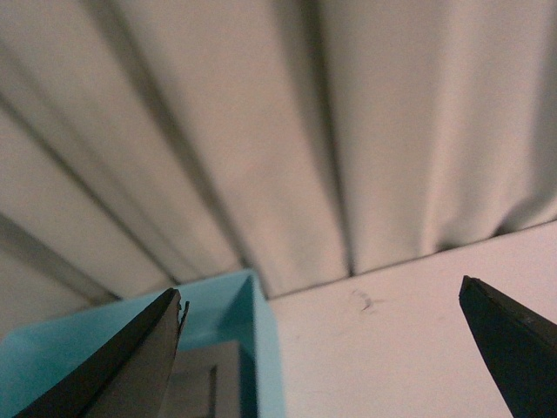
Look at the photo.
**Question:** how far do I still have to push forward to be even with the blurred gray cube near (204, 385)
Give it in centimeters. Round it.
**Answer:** ~12 cm

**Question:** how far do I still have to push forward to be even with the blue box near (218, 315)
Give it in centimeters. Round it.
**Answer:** ~23 cm

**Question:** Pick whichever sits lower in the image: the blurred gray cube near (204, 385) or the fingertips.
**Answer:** the blurred gray cube near (204, 385)

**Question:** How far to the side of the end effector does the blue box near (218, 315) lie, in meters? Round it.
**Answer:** left 0.08 m

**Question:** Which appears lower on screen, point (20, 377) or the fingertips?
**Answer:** point (20, 377)

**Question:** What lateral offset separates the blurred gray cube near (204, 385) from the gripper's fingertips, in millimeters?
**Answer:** left 79 mm

